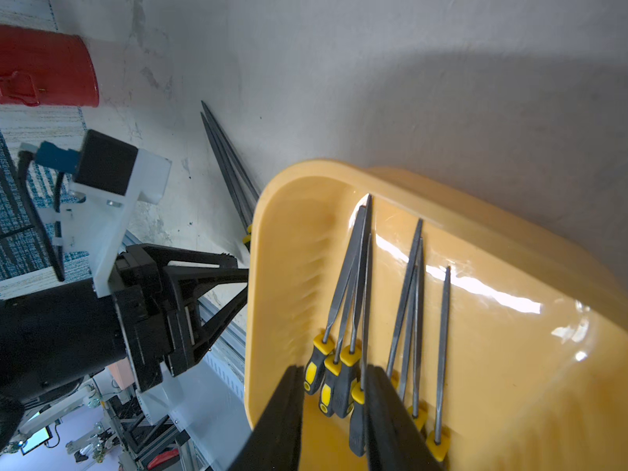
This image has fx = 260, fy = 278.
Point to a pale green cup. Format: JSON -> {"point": null}
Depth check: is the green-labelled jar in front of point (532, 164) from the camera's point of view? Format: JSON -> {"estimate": null}
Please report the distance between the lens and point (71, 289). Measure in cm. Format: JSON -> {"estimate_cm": 17.1}
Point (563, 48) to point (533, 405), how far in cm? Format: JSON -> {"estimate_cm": 15.0}
